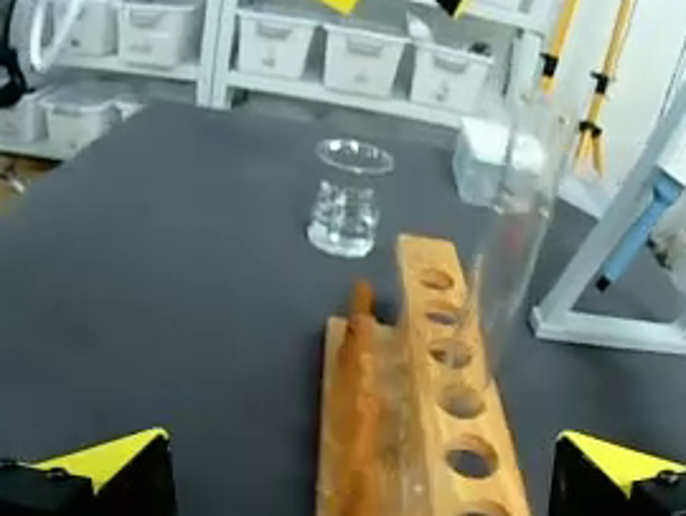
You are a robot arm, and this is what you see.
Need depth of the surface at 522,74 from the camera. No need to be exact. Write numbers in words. two hundred fourteen centimetres
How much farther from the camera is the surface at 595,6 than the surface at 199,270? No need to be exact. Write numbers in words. one hundred sixty centimetres
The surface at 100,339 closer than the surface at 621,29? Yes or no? yes
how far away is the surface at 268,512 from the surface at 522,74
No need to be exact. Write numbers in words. two hundred twenty-six centimetres
